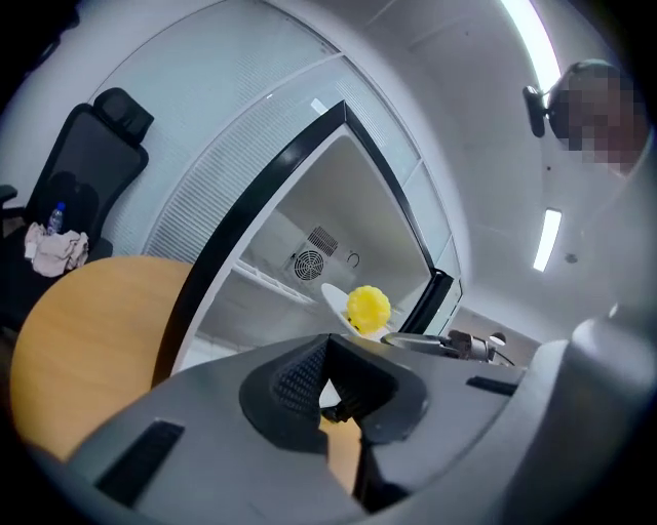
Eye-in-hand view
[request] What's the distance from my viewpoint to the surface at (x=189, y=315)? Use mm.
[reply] 113 mm
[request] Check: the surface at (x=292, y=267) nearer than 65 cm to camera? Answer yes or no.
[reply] yes
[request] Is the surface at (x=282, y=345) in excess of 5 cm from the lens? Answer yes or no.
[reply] yes
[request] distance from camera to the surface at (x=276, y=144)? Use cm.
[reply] 65.6 cm
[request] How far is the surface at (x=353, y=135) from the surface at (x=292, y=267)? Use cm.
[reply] 29.9 cm
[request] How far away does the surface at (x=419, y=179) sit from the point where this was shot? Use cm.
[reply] 121.8 cm
